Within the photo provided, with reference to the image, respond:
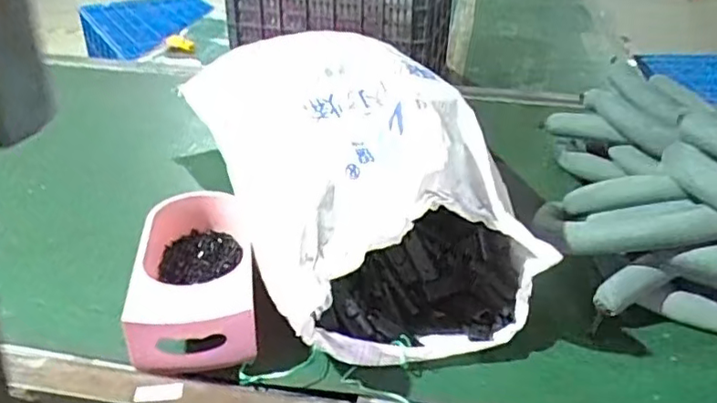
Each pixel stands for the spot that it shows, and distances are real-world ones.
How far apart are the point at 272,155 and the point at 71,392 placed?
0.409 meters

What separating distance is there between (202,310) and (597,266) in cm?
53.4

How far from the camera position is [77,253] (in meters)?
0.965

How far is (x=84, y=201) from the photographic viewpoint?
3.743 ft

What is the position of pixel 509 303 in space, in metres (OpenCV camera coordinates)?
(0.203, 0.137, 0.834)

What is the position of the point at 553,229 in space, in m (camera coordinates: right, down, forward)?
(0.300, 0.043, 0.956)

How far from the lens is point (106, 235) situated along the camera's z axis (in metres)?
1.025

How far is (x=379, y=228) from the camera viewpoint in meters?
0.735

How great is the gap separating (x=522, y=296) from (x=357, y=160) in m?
0.275

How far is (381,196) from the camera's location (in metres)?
0.783

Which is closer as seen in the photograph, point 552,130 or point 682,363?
point 682,363

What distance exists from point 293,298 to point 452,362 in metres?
0.211

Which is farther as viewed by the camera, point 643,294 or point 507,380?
point 643,294

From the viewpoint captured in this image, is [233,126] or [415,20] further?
[415,20]

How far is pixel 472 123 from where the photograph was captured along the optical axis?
2.757 ft

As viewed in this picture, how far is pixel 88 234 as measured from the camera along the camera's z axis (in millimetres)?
1026

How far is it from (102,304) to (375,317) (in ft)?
1.282

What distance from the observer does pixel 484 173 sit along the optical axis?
836mm

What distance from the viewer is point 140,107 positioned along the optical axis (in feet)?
5.036

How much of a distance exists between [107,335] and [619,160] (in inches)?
36.99

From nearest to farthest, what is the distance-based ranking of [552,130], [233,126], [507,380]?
[507,380]
[233,126]
[552,130]

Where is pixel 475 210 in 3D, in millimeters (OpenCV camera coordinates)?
(148, 11, 783)

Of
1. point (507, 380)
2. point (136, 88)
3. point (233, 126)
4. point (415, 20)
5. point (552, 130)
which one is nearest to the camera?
point (507, 380)
